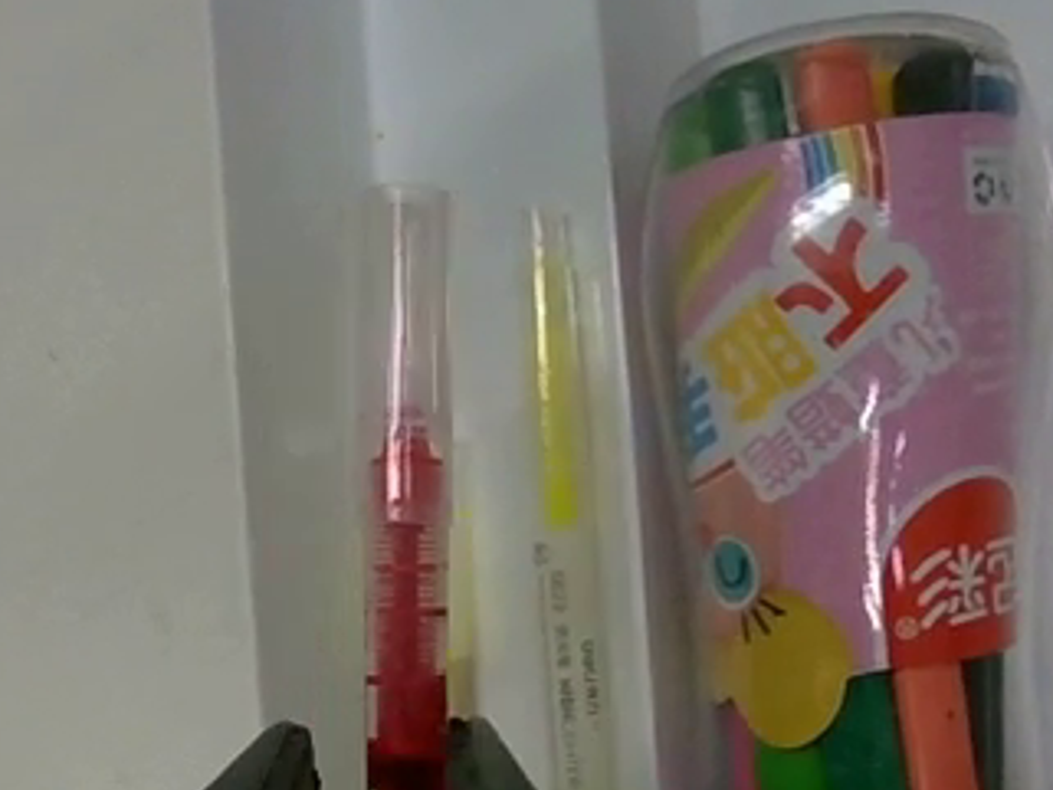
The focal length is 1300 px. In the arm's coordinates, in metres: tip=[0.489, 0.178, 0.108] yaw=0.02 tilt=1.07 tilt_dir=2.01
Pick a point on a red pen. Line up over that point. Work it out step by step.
Red pen: at (408, 768)
Spot straight below the gripper: (660, 719)
Gap right in the picture ~ 0.010 m (measured parallel to the ground, though from here the point appears left of the landing spot)
Gap up in the picture ~ -0.001 m
Picture right, in the arm's axes = (cos(yaw), sin(yaw)) = (cos(0.02), sin(0.02)) = (1.000, 0.020)
Picture up, in the arm's axes = (-sin(yaw), cos(yaw)) = (-0.020, 1.000)
Move = gap right * picture right + gap up * picture up = 0.010 * (1.000, 0.020) + (-0.001) * (-0.020, 1.000) = (0.010, -0.001) m
New position = tip + move = (0.489, 0.178) + (0.010, -0.001) = (0.499, 0.177) m
Length of the move = sqrt(0.010**2 + (-0.001)**2) = 0.010 m
Lined up before the move (within 0.02 m)? 0.010 < 0.02, so yes
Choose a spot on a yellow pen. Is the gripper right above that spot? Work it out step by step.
Yellow pen: at (569, 562)
Spot straight below the gripper: (660, 719)
Gap right in the picture ~ -0.014 m
Gap up in the picture ~ 0.025 m
Picture right, in the arm's axes = (cos(yaw), sin(yaw)) = (cos(0.02), sin(0.02)) = (1.000, 0.020)
Picture up, in the arm's axes = (-sin(yaw), cos(yaw)) = (-0.020, 1.000)
Move = gap right * picture right + gap up * picture up = -0.014 * (1.000, 0.020) + 0.025 * (-0.020, 1.000) = (-0.015, 0.025) m
New position = tip + move = (0.489, 0.178) + (-0.015, 0.025) = (0.474, 0.203) m
Length of the move = sqrt((-0.015)**2 + 0.025**2) = 0.029 m
Lined up (within 0.02 m)? 0.029 >= 0.02, so no
